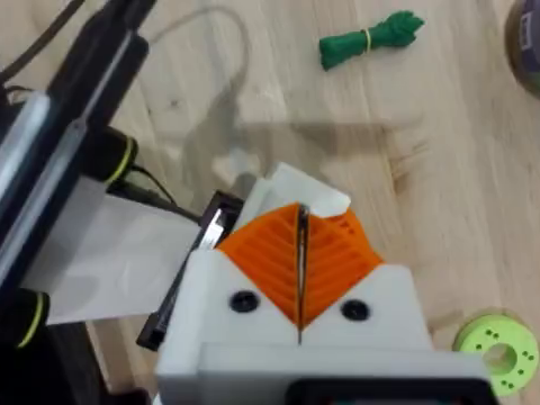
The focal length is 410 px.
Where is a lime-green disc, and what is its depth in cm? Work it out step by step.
Position in the image: (492, 336)
Endpoints: (473, 320), (529, 379)
Apparent size = √((529 − 473)² + (379 − 320)²) = 81 px
Physical size ≈ 8.9 cm
Distance = focal length × physical size ÷ apparent size = 410 × 8.9 ÷ 81 = 45.0 cm
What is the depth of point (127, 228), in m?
0.19
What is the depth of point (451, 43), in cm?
42.0
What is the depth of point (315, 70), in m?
0.42
